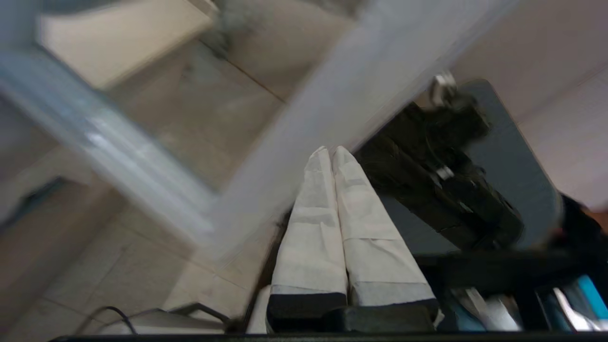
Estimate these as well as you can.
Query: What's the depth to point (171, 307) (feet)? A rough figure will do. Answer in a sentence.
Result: Point (171, 307) is at a depth of 4 ft.
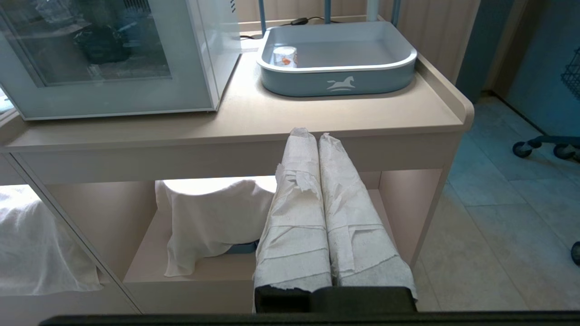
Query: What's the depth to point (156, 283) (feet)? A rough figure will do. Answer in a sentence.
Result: Point (156, 283) is at a depth of 3 ft.
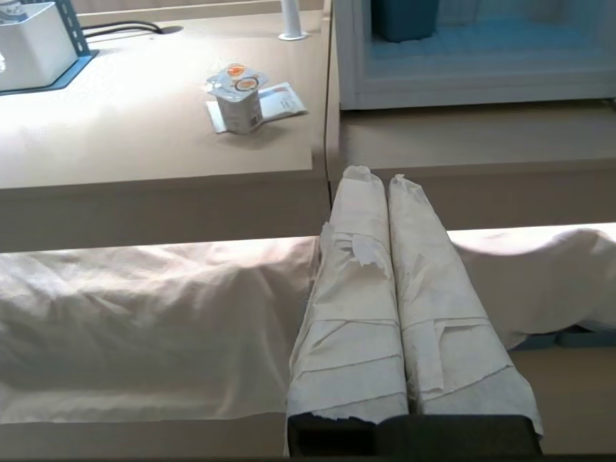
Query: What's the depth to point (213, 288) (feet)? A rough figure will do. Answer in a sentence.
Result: Point (213, 288) is at a depth of 3 ft.
